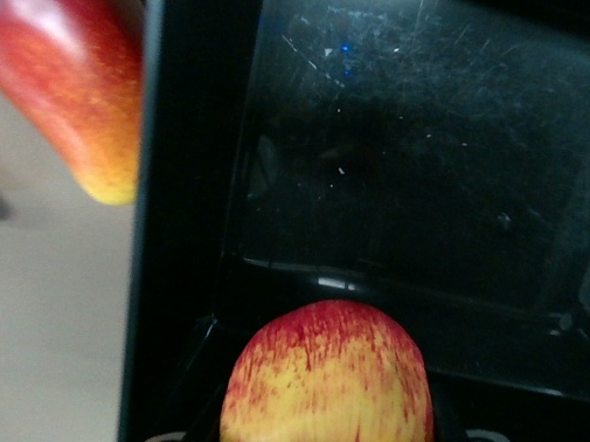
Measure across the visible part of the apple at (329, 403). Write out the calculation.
True size ≈ 6.0 cm
Opposite edges: (223, 403), (430, 403)
Size in the image = 430 − 223 = 207 px
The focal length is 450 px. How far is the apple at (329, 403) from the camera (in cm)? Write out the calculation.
Distance = focal length × true size / size in the image = 450 × 6.0 / 207 = 13.0 cm
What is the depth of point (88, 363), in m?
0.29
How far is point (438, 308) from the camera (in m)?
0.28
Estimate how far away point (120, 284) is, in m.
0.27
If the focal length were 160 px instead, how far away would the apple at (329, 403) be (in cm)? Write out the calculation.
Distance = focal length × true size / size in the image = 160 × 6.0 / 207 = 4.6 cm
